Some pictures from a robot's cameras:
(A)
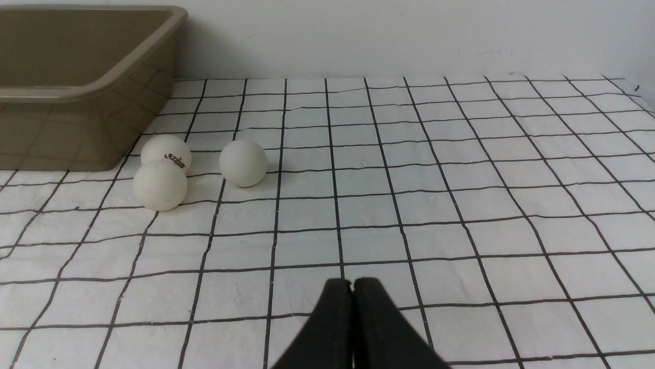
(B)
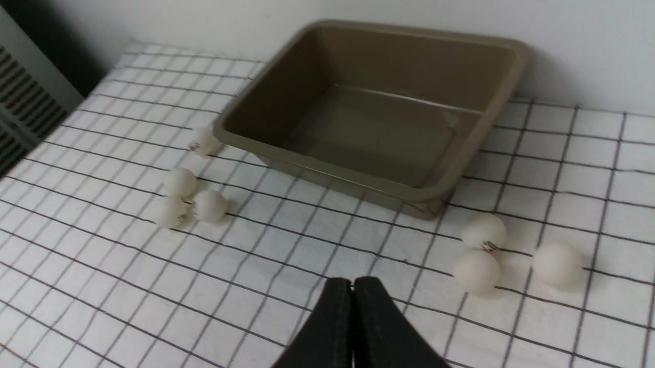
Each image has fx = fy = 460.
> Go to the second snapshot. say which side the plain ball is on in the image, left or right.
Right
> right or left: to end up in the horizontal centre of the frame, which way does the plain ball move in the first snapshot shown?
Right
